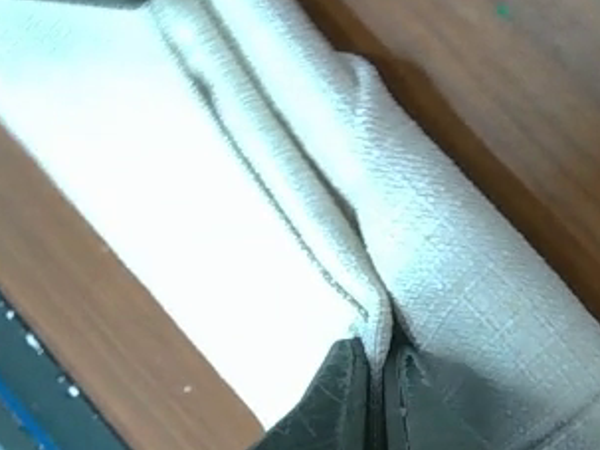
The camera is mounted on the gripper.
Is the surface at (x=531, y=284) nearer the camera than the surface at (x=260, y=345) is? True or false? true
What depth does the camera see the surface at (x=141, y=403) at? roughly 10.7 inches
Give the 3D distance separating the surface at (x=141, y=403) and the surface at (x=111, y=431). roughly 1.5 inches
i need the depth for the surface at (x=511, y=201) roughly 5.1 inches
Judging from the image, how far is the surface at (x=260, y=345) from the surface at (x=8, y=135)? roughly 4.6 inches
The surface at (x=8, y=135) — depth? roughly 9.6 inches
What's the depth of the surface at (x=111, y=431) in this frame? roughly 11.8 inches
